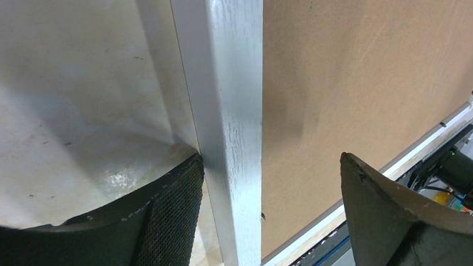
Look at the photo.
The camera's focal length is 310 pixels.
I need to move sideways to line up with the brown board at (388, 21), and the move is 6.8 centimetres to the right.
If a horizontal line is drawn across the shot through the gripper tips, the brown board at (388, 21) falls above it.
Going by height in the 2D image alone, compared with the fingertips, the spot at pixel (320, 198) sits lower.
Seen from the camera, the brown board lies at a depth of 18.1 centimetres.
